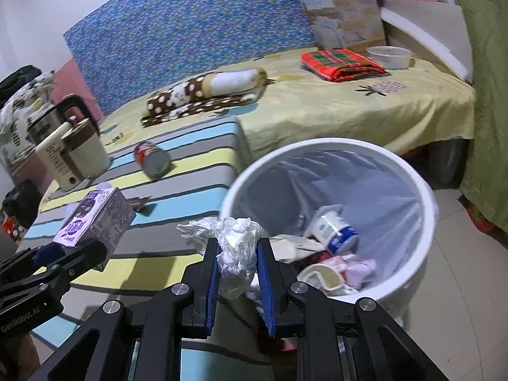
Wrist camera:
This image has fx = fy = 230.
the red cartoon-printed can at pixel 154,160 - width: 4.6 cm
camera depth of the white bin at pixel 390,205: 23.5 cm
the red cartoon-printed can at pixel 154,160 camera range: 36.0 cm
